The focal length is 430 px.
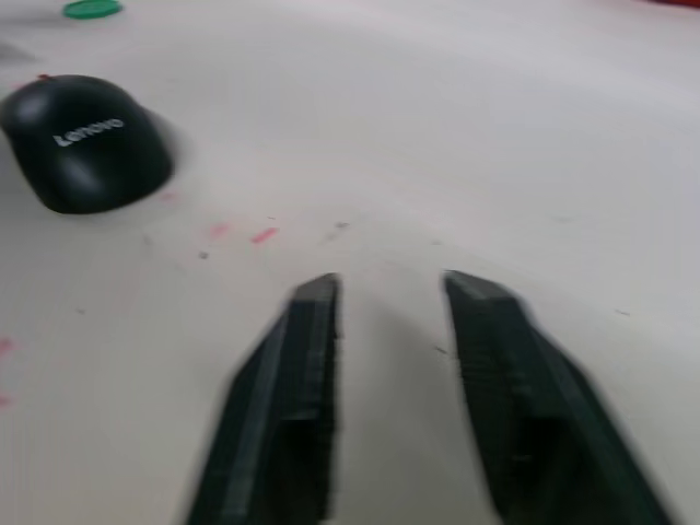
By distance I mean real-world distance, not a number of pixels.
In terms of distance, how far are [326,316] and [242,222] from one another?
0.368ft

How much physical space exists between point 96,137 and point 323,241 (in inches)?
4.23

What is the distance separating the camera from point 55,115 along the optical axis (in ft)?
0.60

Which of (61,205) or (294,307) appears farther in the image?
(61,205)

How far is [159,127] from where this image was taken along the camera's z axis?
235mm

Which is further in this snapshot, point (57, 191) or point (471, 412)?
point (57, 191)

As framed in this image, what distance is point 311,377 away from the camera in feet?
0.21

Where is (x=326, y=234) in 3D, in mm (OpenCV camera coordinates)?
(-6, -9, 168)

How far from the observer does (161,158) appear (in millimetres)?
199

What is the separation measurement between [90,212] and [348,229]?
11.1 cm

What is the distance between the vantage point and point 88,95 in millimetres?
189

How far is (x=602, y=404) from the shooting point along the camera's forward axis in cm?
6.4

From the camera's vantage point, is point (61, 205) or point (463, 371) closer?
point (463, 371)

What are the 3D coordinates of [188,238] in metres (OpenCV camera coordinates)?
(-0.062, -0.007, 0.172)

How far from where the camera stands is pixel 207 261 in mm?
161

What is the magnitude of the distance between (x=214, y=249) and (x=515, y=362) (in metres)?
0.13

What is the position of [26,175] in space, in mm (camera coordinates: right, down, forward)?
(-134, -34, 180)

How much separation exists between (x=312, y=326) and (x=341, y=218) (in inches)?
4.20

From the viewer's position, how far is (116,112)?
0.628 ft

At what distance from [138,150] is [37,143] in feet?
0.13

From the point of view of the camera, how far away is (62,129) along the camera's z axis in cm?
17.9
